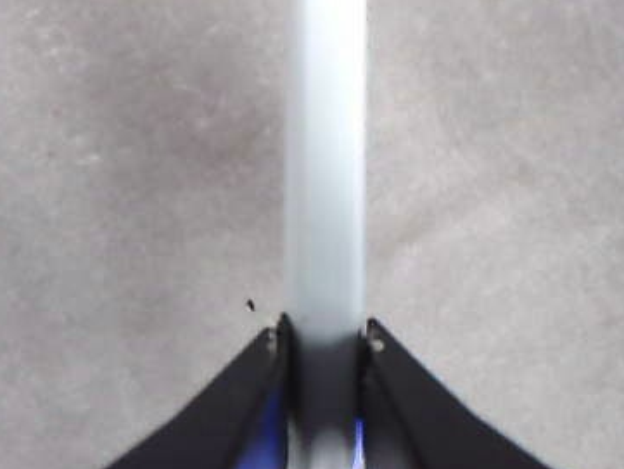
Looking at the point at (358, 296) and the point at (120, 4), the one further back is the point at (120, 4).
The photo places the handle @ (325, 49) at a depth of 11.2cm.
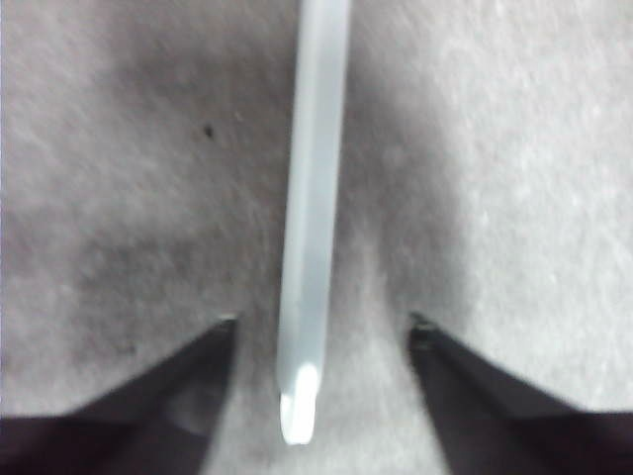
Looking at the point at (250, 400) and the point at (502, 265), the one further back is the point at (502, 265).
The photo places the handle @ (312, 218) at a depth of 15.0cm.
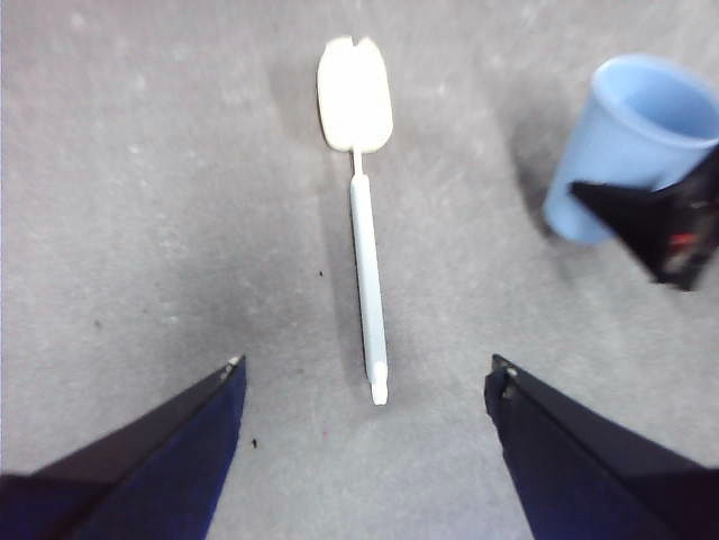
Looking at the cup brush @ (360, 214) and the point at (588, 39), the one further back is the point at (588, 39).
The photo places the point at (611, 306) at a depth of 40.4cm.
